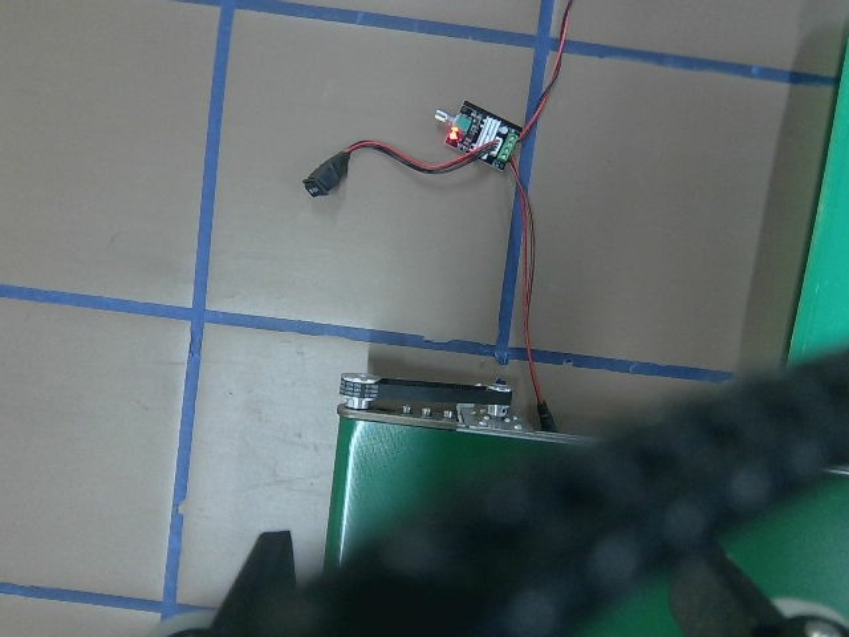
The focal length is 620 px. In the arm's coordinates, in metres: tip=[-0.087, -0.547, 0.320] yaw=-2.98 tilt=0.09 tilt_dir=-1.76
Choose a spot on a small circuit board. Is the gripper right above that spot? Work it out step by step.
Small circuit board: at (475, 126)
Spot straight below the gripper: (475, 541)
Error right in the picture ≈ 0.035 m
Error up in the picture ≈ 0.195 m
Picture right, in the arm's axes = (cos(yaw), sin(yaw)) = (cos(-2.98), sin(-2.98)) = (-0.987, -0.161)
Picture up, in the arm's axes = (-sin(yaw), cos(yaw)) = (0.161, -0.987)
Move = error right × picture right + error up × picture up = 0.035 × (-0.987, -0.161) + 0.195 × (0.161, -0.987) = (-0.003, -0.198) m
Goal = tip + move = (-0.087, -0.547) + (-0.003, -0.198) = (-0.090, -0.745) m
Length of the move = √((-0.003)² + (-0.198)²) = 0.198 m
Lined up (within 0.02 m)? 0.198 ≥ 0.02, so no
